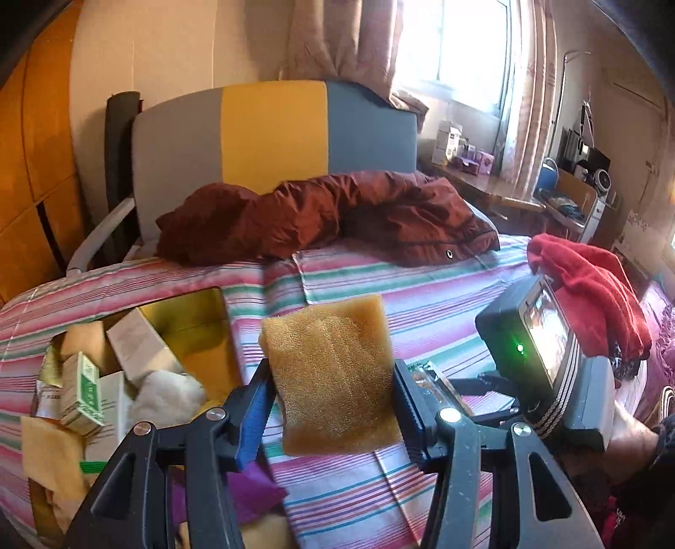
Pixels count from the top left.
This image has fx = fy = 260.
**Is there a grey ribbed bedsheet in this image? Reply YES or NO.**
NO

**Can you see the rust-brown jacket? Reply YES or NO.**
YES

**is the yellow-brown sponge at (x=333, y=375) thinner than 2 cm across
Reply YES or NO.**
NO

